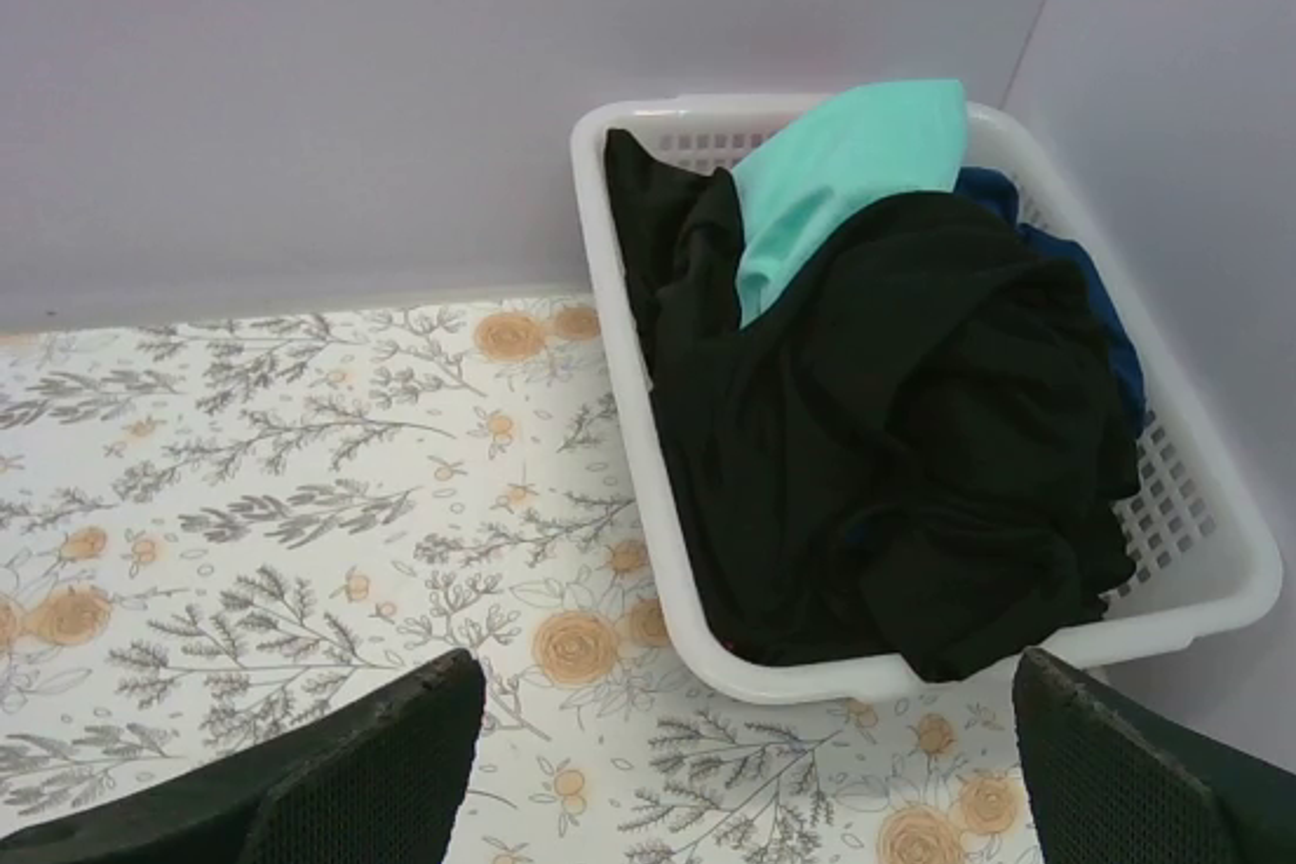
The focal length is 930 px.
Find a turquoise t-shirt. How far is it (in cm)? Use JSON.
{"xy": [834, 170], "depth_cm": 43.6}
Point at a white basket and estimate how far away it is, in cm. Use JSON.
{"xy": [1222, 569], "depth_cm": 40.0}
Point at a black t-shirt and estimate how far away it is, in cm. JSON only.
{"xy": [893, 428], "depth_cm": 35.0}
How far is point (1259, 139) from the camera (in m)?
0.386
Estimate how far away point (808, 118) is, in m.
0.461
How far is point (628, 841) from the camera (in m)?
0.391
